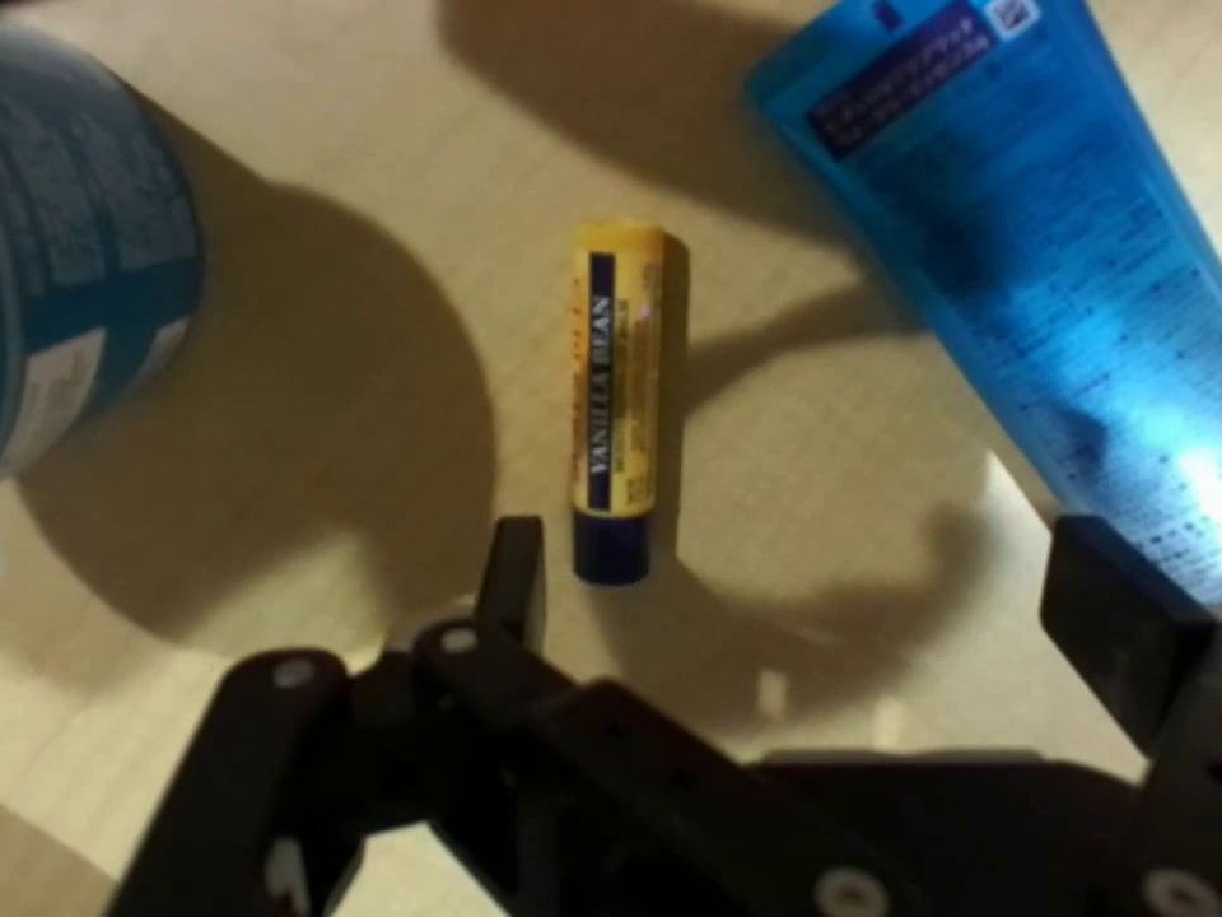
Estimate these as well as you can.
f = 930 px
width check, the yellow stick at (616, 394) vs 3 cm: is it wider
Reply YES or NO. NO.
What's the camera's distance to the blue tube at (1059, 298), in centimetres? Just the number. 15
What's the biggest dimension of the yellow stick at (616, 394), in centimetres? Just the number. 7
